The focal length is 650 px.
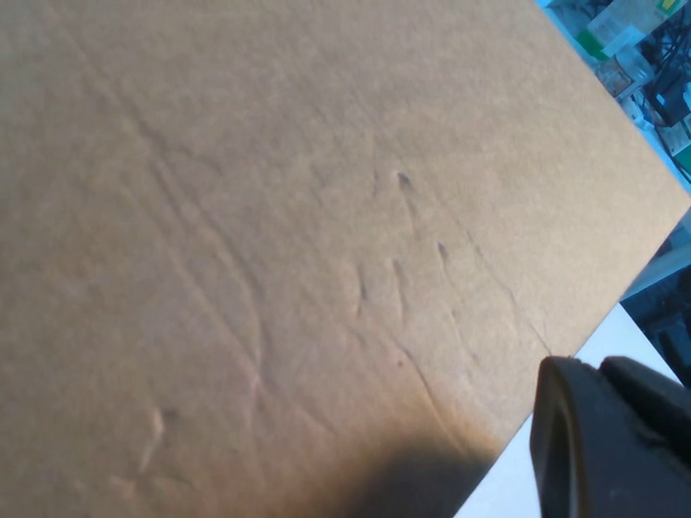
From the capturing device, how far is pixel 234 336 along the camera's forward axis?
0.125 meters

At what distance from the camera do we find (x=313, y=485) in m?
0.120

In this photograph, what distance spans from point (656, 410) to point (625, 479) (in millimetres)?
21

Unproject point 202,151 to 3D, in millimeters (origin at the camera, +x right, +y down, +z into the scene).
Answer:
(-31, -24, 142)

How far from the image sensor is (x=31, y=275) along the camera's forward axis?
10.9 cm

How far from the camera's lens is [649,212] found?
24.9 cm

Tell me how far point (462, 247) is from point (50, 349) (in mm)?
110

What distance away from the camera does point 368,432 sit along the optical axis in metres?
0.133

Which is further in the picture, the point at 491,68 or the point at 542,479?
the point at 491,68

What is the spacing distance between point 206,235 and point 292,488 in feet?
0.168

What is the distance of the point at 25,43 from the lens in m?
0.129

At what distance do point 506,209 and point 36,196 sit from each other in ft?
0.436

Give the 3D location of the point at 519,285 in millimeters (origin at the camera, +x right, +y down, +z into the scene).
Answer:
(48, 6, 185)

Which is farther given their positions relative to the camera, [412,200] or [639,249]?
[639,249]

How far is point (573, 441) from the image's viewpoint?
0.089 m

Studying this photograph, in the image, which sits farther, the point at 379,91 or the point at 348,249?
the point at 379,91

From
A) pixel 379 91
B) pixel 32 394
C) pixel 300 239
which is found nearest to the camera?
pixel 32 394

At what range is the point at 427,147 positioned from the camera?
7.61 inches

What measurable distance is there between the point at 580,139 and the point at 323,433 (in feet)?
0.569

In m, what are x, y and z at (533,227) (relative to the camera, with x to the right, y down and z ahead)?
(0.057, -0.012, 0.203)

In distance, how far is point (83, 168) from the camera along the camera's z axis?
12.3cm

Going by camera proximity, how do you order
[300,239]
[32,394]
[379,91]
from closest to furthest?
1. [32,394]
2. [300,239]
3. [379,91]

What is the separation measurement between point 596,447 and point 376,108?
0.125 metres
